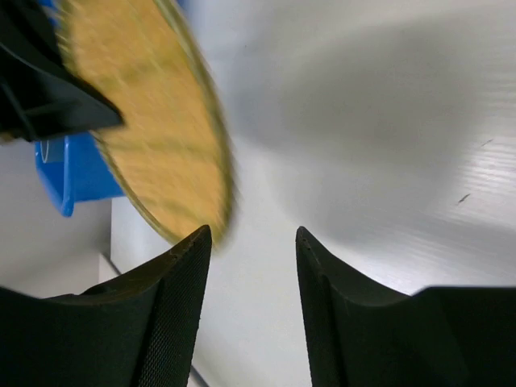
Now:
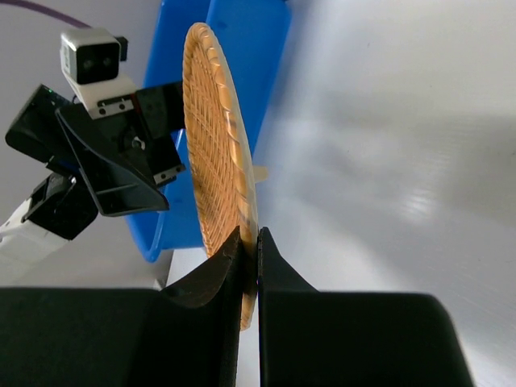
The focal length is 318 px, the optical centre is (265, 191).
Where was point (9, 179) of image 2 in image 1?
out of view
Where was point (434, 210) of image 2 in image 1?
[328, 71]
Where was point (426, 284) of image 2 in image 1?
[331, 150]
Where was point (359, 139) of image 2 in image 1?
[254, 28]
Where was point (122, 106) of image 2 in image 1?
out of view
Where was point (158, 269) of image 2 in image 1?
[101, 243]
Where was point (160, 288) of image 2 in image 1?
[106, 260]
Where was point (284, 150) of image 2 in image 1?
hidden
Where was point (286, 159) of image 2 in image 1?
hidden
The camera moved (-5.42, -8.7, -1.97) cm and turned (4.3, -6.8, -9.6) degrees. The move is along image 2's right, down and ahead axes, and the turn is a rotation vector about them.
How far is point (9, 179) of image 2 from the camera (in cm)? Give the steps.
Same point in image 1: out of view, so can't triangulate
Estimated depth ≈ 67.2 cm
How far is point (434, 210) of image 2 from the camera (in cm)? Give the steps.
Same point in image 1: (328, 71)
Lens distortion: small
Without the rotation = (328, 71) rotated by (-4.3, 6.8, 9.6) degrees = (384, 109)
Disparity in y = 109 − 210 = -101 px
Pixels from centre = 109 − 191 = -82 px
Depth = (focal length × move down − pixels from centre × move ahead) ÷ disparity = (318 × (-8.7) − (-82) × (-1.97)) ÷ (-101) = (-2766.6 − 161.54) ÷ (-101) = -2928.14 ÷ (-101) = 29.0 cm
